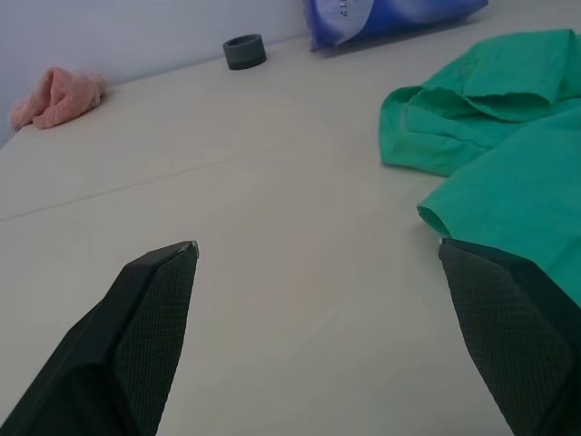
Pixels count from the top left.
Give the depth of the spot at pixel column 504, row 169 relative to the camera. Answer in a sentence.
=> The camera sees the spot at pixel column 504, row 169 at a depth of 21.3 centimetres.
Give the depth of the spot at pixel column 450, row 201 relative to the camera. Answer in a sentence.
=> The camera sees the spot at pixel column 450, row 201 at a depth of 19.7 centimetres.
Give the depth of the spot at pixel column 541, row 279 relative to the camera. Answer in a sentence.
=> The camera sees the spot at pixel column 541, row 279 at a depth of 6.9 centimetres.
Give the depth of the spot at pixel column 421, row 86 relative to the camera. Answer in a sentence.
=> The camera sees the spot at pixel column 421, row 86 at a depth of 32.9 centimetres.
